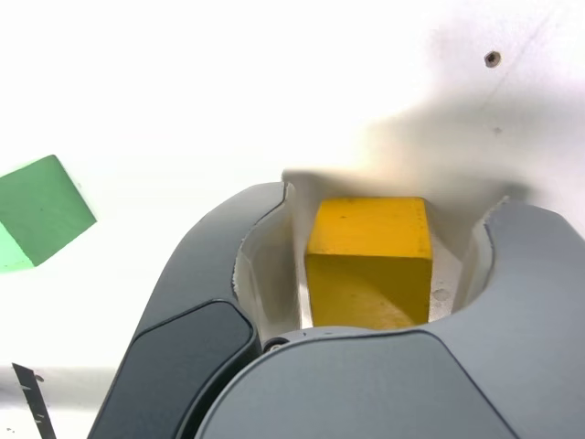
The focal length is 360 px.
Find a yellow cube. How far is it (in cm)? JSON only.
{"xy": [369, 260], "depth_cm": 11.0}
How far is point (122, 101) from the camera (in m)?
0.148
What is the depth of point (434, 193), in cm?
13.6
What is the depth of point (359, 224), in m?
0.124
